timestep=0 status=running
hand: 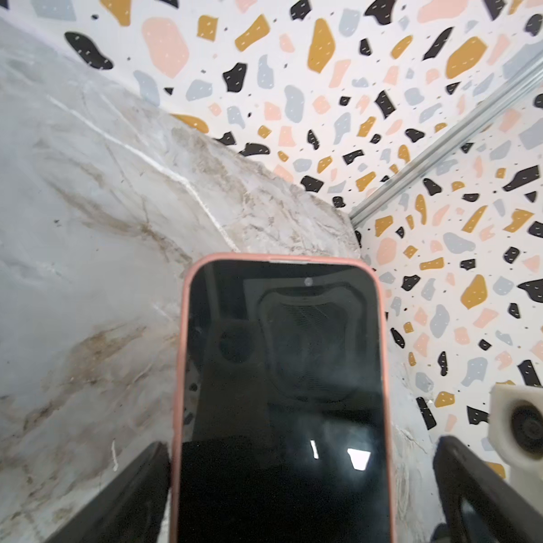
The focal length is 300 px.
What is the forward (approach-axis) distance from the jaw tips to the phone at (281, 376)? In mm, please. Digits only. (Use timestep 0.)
18
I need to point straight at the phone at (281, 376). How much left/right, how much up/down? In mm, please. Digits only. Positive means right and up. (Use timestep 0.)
[-6, 16]
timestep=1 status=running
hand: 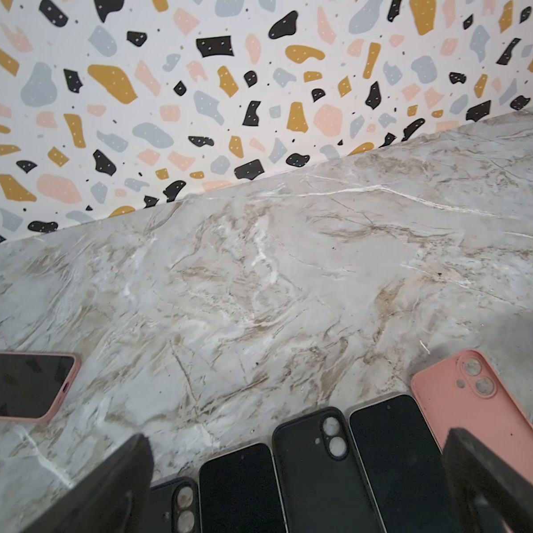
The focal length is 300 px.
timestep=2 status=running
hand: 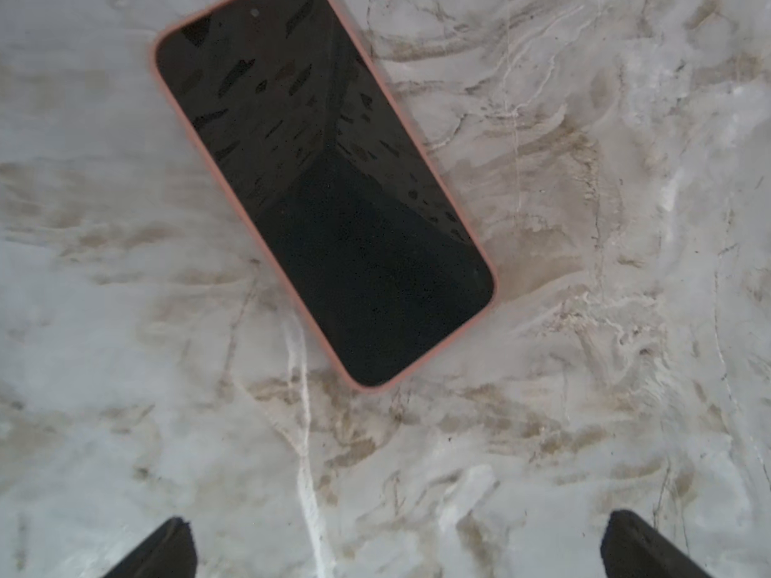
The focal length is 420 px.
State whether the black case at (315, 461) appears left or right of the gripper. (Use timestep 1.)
right
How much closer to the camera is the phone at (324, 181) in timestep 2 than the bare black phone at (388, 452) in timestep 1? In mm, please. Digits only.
111
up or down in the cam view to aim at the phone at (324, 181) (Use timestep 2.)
up
